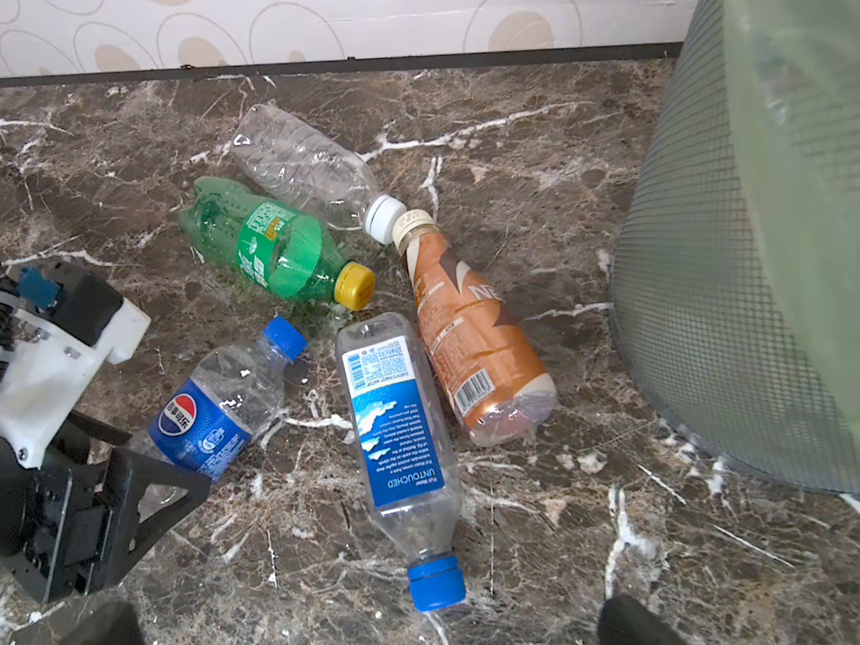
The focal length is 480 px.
Input: If the arm adds an item to the right end of the row formed by the green bottle at 244,228 and the blue-capped bottle at 409,468, which one does it go next to, the blue-capped bottle at 409,468 or the green bottle at 244,228?
A) the blue-capped bottle
B) the green bottle
Output: A
Input: Reading the image from its top edge downward, does the blue cap at 437,580 come after the blue-capped bottle at 409,468?
A) yes
B) no
Output: A
Input: If sunlight bounced off a mirror at the blue-capped bottle at 409,468 and landed on the green bottle at 244,228, which way in the frame would the reflected light travel, left or right?
A) right
B) left
Output: B
